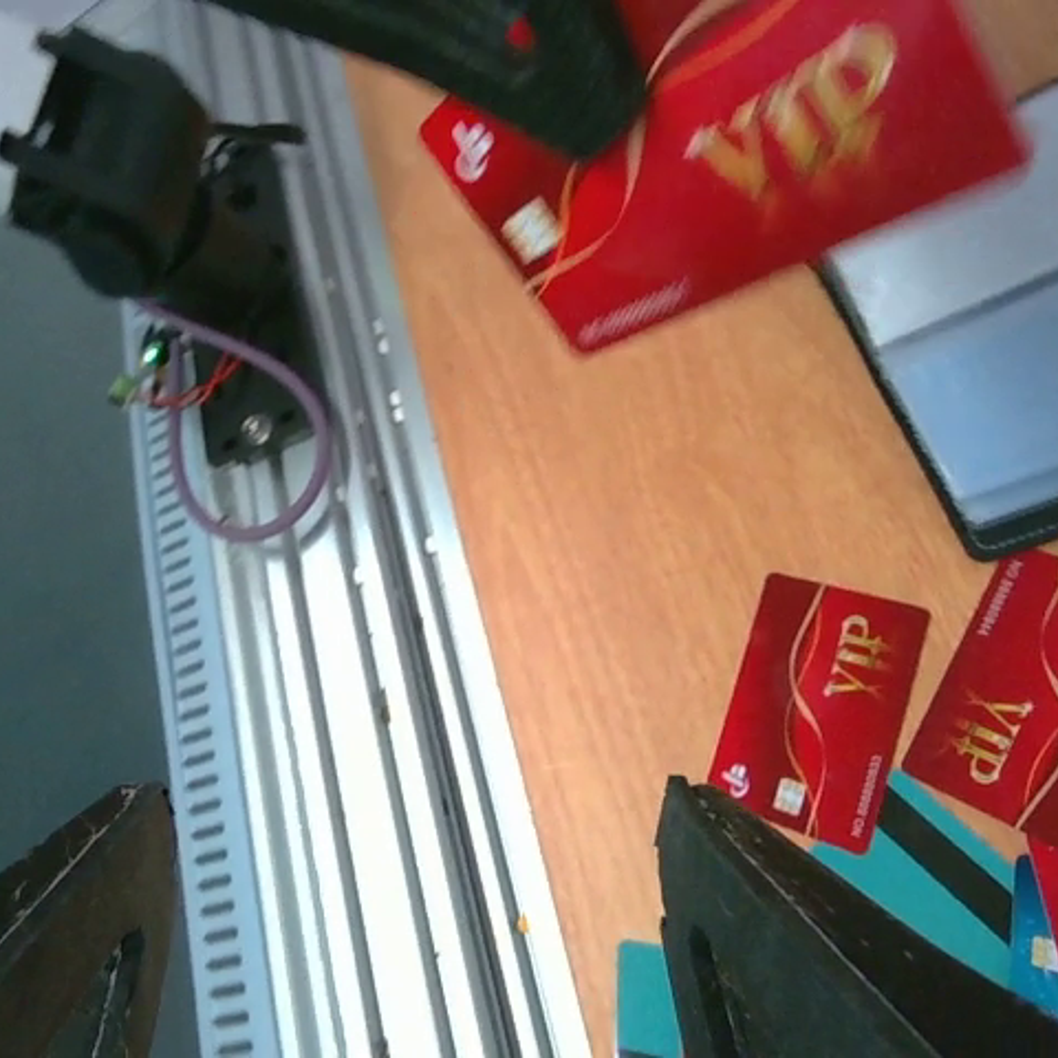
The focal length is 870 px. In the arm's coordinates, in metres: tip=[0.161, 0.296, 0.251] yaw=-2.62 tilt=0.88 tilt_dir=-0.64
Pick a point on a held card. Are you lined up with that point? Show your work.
Held card: pixel (748, 155)
Going straight down, the gripper lands at: (718, 823)
Error right in the image ≈ 0.043 m
Error up in the image ≈ 0.088 m
Image right, in the arm's axes = (cos(yaw), sin(yaw)) = (cos(-2.62), sin(-2.62)) = (-0.867, -0.498)
Image up, in the arm's axes = (-sin(yaw), cos(yaw)) = (0.498, -0.867)
Move = error right × image right + error up × image up = 0.043 × (-0.867, -0.498) + 0.088 × (0.498, -0.867) = (0.007, -0.098) m
Target = tip + move = (0.161, 0.296) + (0.007, -0.098) = (0.168, 0.198) m
Length of the move = √(0.007² + (-0.098)²) = 0.098 m
Lined up (within 0.02 m)? 0.098 ≥ 0.02, so no
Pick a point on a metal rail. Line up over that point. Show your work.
Metal rail: pixel (373, 662)
Going straight down, the gripper lands at: (718, 823)
Error right in the image ≈ -0.140 m
Error up in the image ≈ 0.068 m
Image right, in the arm's axes = (cos(yaw), sin(yaw)) = (cos(-2.62), sin(-2.62)) = (-0.867, -0.498)
Image up, in the arm's axes = (-sin(yaw), cos(yaw)) = (0.498, -0.867)
Move = error right × image right + error up × image up = -0.140 × (-0.867, -0.498) + 0.068 × (0.498, -0.867) = (0.155, 0.011) m
Target = tip + move = (0.161, 0.296) + (0.155, 0.011) = (0.316, 0.307) m
Length of the move = √(0.155² + 0.011²) = 0.155 m
Lined up before moving (within 0.02 m)? 0.155 ≥ 0.02, so no
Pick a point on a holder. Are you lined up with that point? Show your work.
Holder: pixel (1012, 419)
Going straight down, the gripper lands at: (718, 823)
Error right in the image ≈ 0.109 m
Error up in the image ≈ 0.127 m
Image right, in the arm's axes = (cos(yaw), sin(yaw)) = (cos(-2.62), sin(-2.62)) = (-0.867, -0.498)
Image up, in the arm's axes = (-sin(yaw), cos(yaw)) = (0.498, -0.867)
Move = error right × image right + error up × image up = 0.109 × (-0.867, -0.498) + 0.127 × (0.498, -0.867) = (-0.031, -0.164) m
Target = tip + move = (0.161, 0.296) + (-0.031, -0.164) = (0.130, 0.132) m
Length of the move = √((-0.031)² + (-0.164)²) = 0.167 m
Lined up (within 0.02 m)? 0.167 ≥ 0.02, so no
